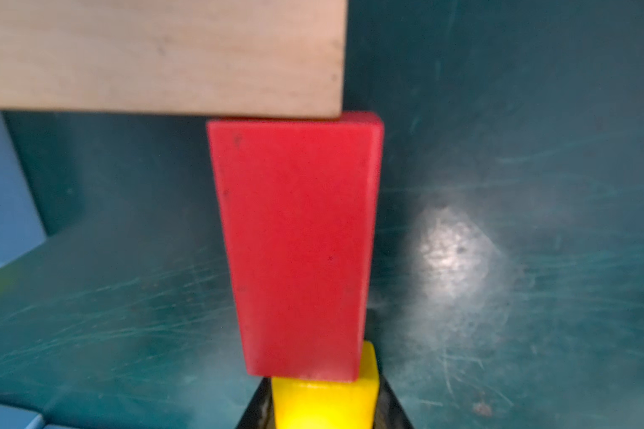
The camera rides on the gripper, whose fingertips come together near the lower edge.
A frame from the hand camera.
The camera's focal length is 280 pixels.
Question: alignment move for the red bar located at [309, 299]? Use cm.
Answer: 0.5 cm left, 5.3 cm up

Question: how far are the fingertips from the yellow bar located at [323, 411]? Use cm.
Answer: 1.9 cm

